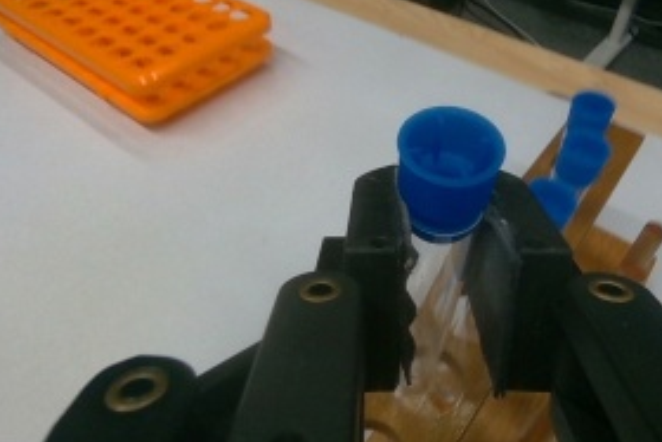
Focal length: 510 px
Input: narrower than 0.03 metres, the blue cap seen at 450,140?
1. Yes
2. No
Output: 1.
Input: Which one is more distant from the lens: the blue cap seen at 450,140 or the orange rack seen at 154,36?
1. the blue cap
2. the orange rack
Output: 2.
